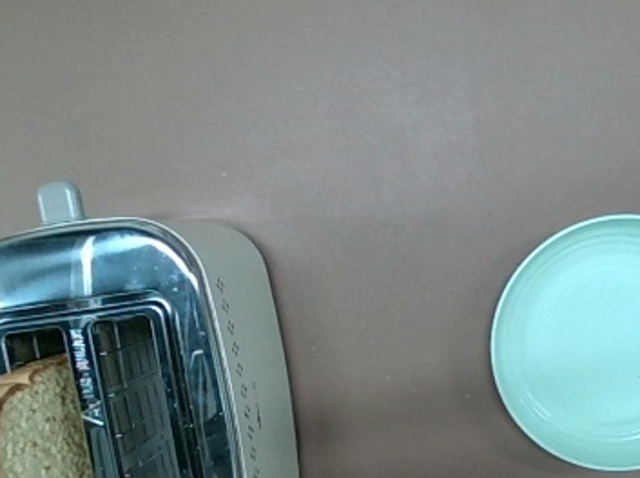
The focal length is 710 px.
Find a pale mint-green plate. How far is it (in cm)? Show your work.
Pixel: (622, 326)
Edge pixels: (622, 216), (622, 469)
Size in pixels = 469 - 216 = 253 px
Actual size ≈ 19.9 cm
Distance from the camera = focal length × actual size / size in pixels = 710 × 19.9 / 253 = 55.8 cm
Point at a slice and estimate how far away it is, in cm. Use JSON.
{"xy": [22, 435], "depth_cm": 37.8}
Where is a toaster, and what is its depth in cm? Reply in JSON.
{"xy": [160, 317], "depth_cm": 39.1}
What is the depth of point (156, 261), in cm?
38.5
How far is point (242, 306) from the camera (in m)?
0.458
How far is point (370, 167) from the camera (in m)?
0.552
